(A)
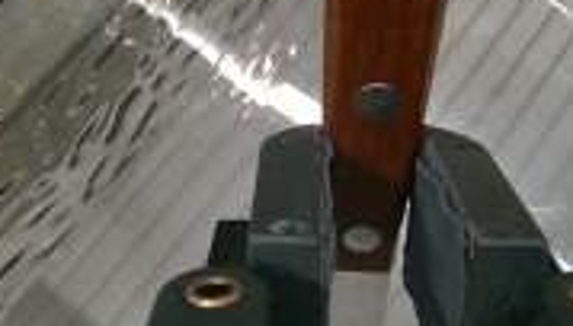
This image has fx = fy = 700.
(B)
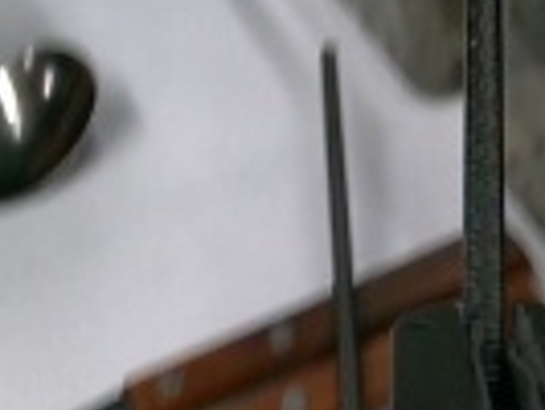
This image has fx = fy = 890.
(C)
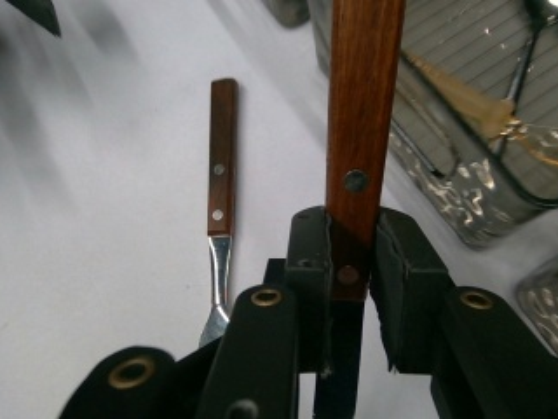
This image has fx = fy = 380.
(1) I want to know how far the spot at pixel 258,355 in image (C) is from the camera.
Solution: 0.055 metres
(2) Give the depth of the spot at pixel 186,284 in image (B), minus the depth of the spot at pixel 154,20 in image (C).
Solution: -0.046 metres
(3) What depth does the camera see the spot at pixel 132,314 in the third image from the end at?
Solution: 0.212 metres
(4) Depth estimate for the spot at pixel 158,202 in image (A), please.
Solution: 0.220 metres
